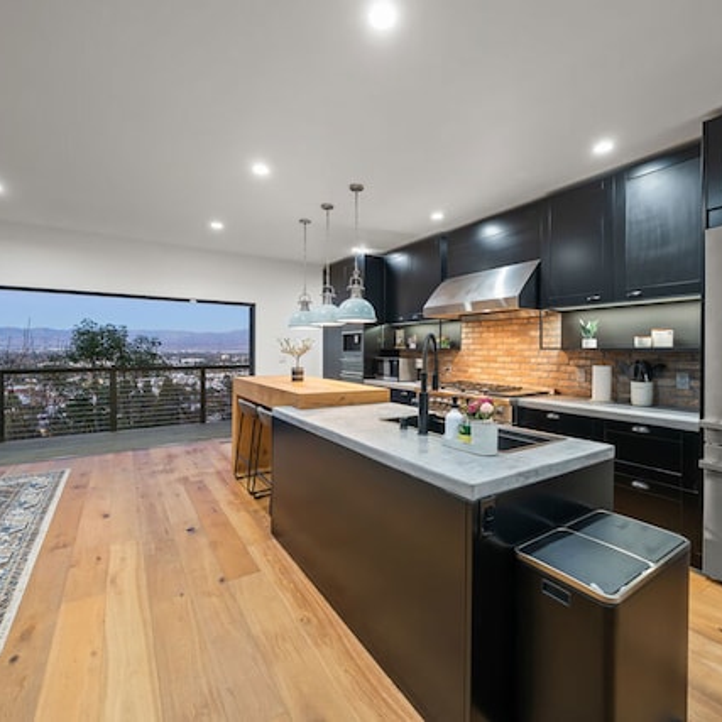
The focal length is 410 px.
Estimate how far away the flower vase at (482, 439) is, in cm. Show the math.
Endpoints: (484, 420), (484, 455)
Actual size ≈ 13.5 cm
Apparent size = 455 - 420 = 35 px
Depth = focal length · actual size / apparent size = 410 · 13.5 / 35 = 158.1 cm
